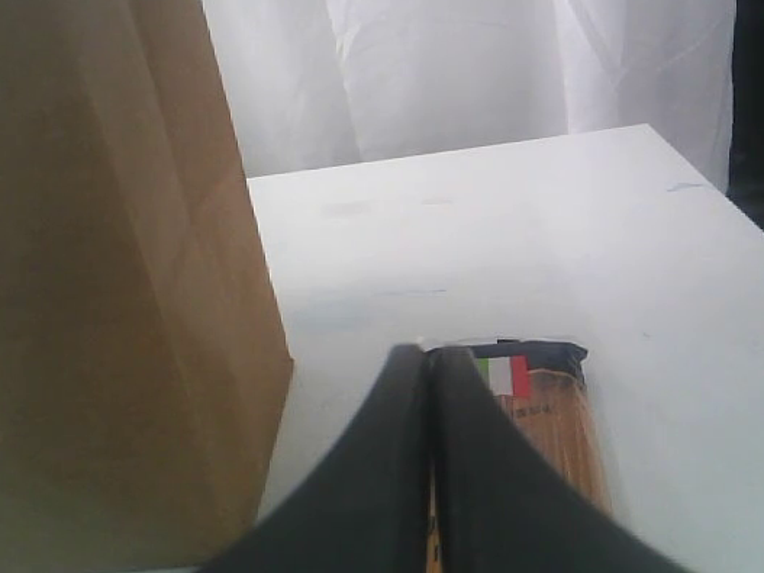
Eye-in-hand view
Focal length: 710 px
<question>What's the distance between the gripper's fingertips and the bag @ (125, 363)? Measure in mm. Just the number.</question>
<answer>183</answer>
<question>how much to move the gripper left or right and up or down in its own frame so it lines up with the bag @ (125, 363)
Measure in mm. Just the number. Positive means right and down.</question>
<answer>-109, 71</answer>
